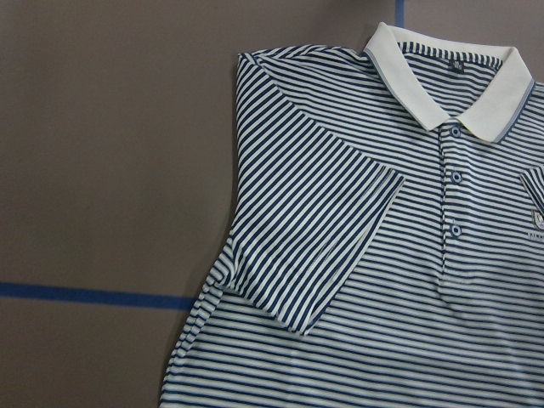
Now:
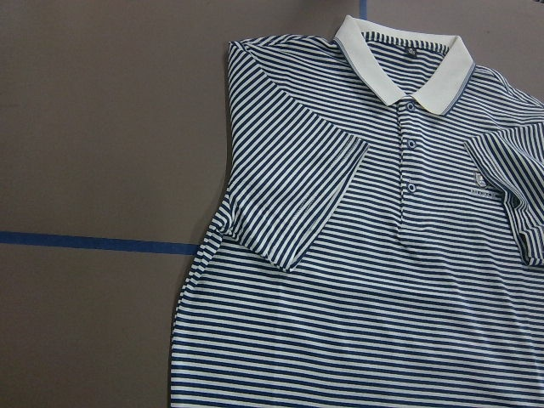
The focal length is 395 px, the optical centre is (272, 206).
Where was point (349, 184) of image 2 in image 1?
[380, 226]
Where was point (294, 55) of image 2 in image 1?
[316, 69]
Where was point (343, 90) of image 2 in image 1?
[375, 111]
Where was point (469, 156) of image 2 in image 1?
[526, 192]
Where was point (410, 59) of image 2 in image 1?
[456, 75]
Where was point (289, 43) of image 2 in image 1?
[310, 55]
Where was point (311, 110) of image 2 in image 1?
[335, 135]
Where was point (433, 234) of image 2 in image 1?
[481, 288]
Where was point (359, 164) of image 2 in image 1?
[393, 201]
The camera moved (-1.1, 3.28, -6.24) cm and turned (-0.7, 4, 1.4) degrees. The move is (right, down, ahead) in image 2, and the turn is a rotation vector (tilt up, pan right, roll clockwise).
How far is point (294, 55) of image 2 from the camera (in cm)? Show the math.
Match in image 1: (316, 69)
Lens distortion: small
Without the rotation = (316, 69) rotated by (0.7, -4, -1.4) degrees = (285, 64)
Shift in x = 285 - 294 = -9 px, too small to triangulate
Depth: about 44.2 cm
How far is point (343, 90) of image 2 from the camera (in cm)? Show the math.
Match in image 1: (375, 111)
Lens distortion: small
Without the rotation = (375, 111) rotated by (0.7, -4, -1.4) degrees = (344, 105)
Shift in y = 105 - 90 = 15 px
Pixels from centre = 105 - 206 = -101 px
Depth = (focal length * move down - pixels from centre * move ahead) / shift = (395 * 3.28 - (-101) * (-6.24)) / 15 = (1295.6 - 630.24) / 15 = 665.36 / 15 = 44.4 cm
